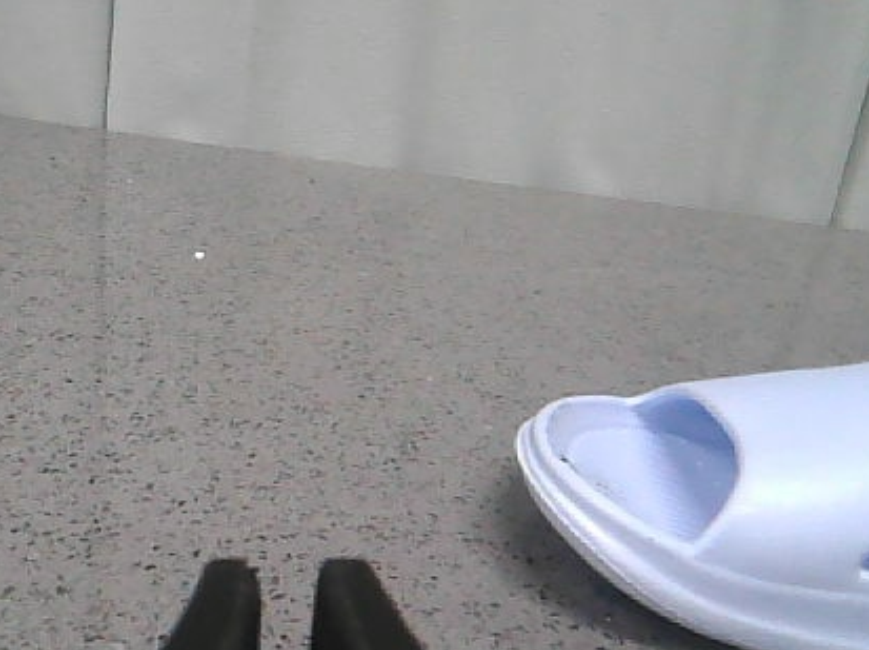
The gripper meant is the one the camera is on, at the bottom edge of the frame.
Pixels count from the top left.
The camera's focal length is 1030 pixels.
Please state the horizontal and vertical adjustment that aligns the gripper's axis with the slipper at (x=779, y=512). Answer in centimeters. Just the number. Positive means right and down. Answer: [11.3, 4.9]
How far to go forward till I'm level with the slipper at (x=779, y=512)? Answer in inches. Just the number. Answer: 4.3
